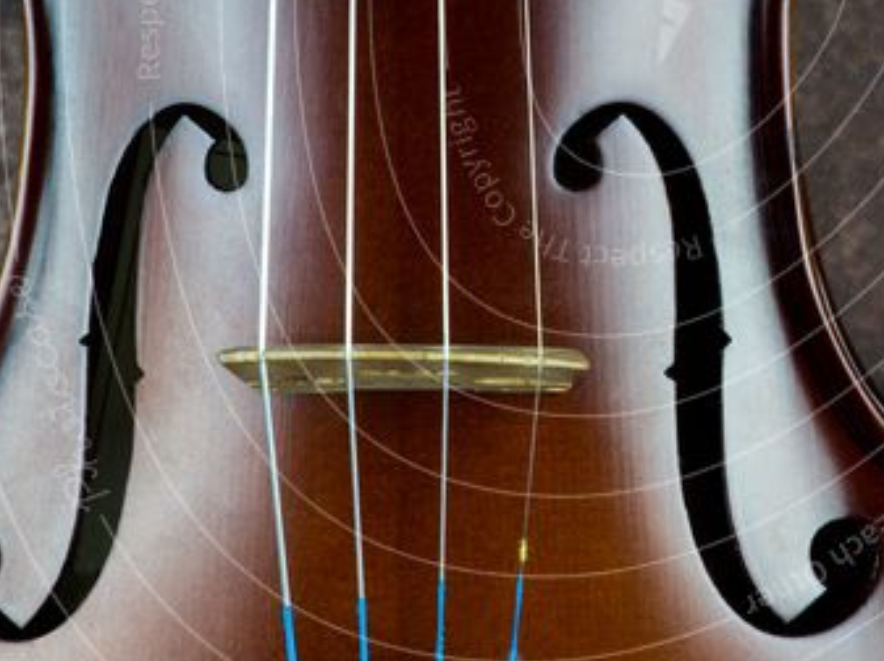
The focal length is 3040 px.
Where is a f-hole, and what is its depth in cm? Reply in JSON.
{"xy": [103, 397], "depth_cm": 38.4}
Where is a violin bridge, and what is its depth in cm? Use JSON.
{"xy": [407, 368], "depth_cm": 37.4}
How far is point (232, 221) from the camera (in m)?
0.384
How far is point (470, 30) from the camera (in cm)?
38.8
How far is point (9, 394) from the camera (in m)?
0.386
